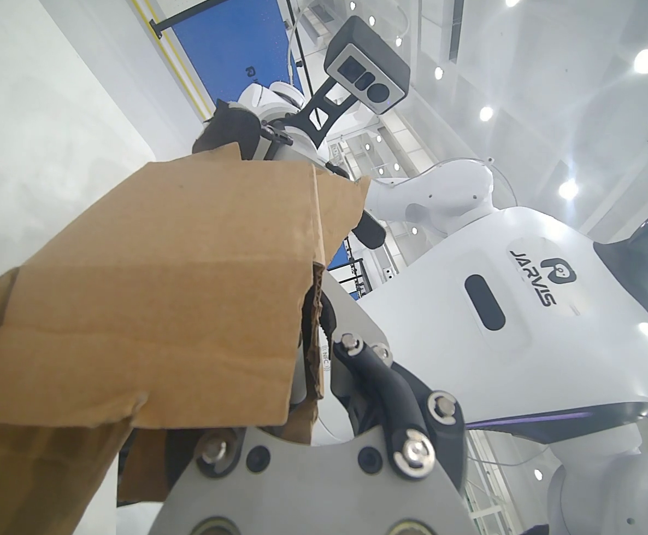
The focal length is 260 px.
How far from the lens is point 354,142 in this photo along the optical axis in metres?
5.987

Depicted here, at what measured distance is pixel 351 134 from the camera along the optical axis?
19.331 feet

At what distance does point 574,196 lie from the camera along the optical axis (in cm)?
365.9

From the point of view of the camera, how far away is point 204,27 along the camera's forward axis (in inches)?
82.19

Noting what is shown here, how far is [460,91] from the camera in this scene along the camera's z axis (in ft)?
15.138

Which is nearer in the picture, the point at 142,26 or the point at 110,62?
the point at 110,62

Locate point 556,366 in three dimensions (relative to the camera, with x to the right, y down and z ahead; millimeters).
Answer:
(224, 95, 242)

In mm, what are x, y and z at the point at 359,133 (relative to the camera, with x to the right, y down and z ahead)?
(809, -3021, 5953)

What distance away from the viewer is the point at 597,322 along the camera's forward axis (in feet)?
0.792

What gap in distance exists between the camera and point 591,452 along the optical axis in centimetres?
24.6

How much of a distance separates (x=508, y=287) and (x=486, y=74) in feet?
17.931

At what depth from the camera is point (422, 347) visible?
1.081 ft

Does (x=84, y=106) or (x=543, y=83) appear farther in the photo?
(x=543, y=83)

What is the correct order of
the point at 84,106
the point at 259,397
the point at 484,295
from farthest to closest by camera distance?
the point at 84,106 > the point at 484,295 > the point at 259,397

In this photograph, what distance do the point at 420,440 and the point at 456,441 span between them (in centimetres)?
1.4

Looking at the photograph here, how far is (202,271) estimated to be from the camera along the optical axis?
62 mm

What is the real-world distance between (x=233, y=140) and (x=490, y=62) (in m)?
5.562

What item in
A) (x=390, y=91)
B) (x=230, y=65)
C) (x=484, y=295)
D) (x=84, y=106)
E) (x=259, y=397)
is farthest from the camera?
(x=230, y=65)

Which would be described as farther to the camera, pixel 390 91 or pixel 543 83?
pixel 543 83

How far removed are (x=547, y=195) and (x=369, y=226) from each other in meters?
5.220

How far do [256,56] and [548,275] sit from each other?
2940 mm

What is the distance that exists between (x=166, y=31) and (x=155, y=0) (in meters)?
0.220

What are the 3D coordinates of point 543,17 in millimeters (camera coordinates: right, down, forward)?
(2764, -3141, 3021)
